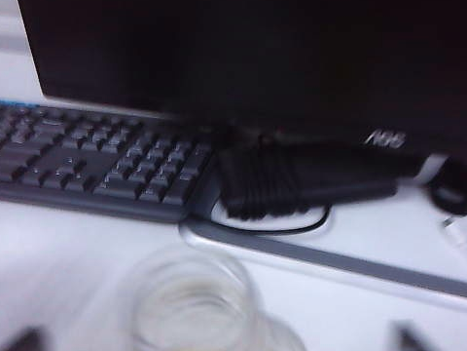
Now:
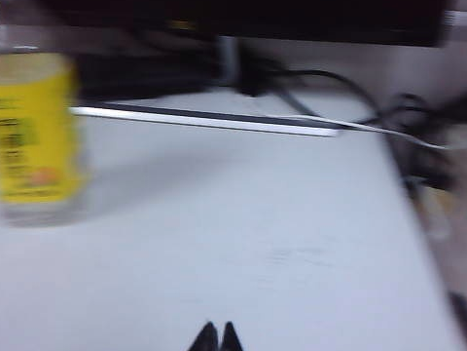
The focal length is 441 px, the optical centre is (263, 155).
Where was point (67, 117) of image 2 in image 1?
out of view
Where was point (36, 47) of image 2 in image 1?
out of view
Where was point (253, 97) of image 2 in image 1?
[457, 217]
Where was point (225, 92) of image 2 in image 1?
[414, 202]
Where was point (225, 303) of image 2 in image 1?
out of view
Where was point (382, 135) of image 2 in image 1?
out of view
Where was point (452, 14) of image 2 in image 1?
out of view
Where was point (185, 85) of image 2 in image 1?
[361, 196]
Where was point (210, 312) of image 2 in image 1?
out of view
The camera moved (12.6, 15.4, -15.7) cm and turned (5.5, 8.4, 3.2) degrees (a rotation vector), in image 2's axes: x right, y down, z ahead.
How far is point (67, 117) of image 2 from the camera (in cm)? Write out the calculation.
In image 1: out of view, so can't triangulate
Estimated depth ≈ 28.5 cm
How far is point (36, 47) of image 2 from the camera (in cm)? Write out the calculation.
In image 1: out of view, so can't triangulate
Estimated depth ≈ 27.0 cm
